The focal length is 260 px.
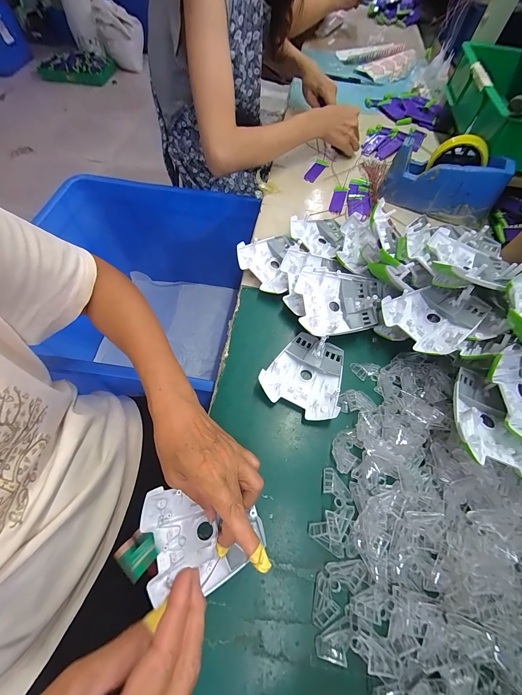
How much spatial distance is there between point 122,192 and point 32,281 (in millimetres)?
512

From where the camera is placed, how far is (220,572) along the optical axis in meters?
0.247

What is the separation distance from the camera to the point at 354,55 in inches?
35.26

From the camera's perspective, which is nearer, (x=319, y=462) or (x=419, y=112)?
(x=319, y=462)

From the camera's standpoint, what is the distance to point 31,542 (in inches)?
10.18

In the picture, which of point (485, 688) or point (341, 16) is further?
point (341, 16)

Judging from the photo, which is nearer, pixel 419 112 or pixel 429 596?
pixel 429 596

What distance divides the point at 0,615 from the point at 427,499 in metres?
0.435

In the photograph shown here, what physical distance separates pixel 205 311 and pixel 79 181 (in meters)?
0.445

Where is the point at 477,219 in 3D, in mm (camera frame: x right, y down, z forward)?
(400, -237, 487)

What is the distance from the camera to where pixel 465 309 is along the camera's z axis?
343mm

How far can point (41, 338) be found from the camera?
0.299m

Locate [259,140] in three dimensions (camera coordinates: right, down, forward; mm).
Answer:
(-2, -400, 508)

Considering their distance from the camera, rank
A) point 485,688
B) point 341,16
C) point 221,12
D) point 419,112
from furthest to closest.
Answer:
point 341,16 > point 419,112 > point 221,12 > point 485,688

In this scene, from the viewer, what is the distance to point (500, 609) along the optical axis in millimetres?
240

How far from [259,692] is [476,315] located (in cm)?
44.2

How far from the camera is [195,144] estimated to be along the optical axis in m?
0.629

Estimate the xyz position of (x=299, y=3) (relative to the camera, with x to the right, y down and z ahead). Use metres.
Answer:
(0.092, -0.827, 0.631)

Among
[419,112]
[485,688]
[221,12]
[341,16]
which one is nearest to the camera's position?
[485,688]

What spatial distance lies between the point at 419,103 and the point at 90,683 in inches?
45.76

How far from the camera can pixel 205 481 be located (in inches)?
9.07

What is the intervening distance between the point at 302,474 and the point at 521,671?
9.18 inches

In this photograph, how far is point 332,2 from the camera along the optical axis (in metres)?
1.057
